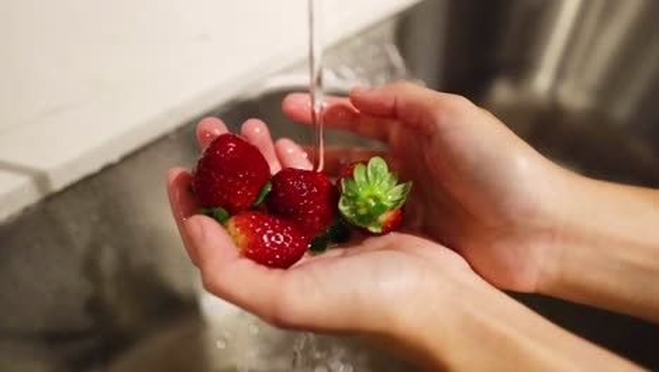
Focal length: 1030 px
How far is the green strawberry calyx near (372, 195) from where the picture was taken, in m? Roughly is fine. 0.50 m
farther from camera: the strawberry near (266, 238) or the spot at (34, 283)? The spot at (34, 283)
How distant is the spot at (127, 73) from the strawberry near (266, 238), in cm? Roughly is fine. 16 cm
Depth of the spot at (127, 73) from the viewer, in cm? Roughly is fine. 59 cm
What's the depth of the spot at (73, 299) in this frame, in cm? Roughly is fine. 60 cm
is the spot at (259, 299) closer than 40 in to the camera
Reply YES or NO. YES
